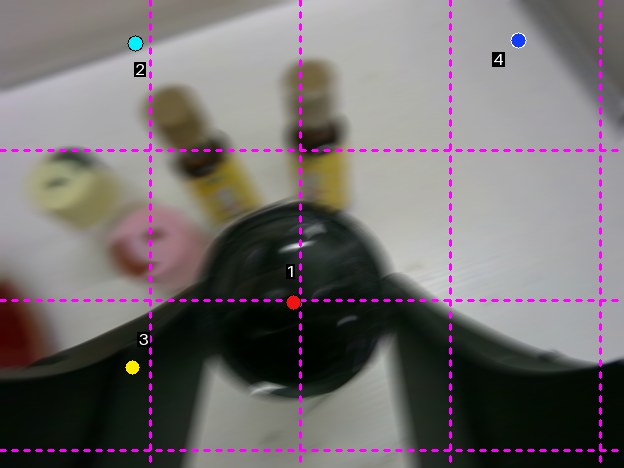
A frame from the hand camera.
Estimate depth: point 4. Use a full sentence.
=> The camera sees point 4 at a depth of 0.396 metres.
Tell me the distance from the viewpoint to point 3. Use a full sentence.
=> Point 3 is at a depth of 0.078 metres.
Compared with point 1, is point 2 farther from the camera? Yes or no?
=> yes
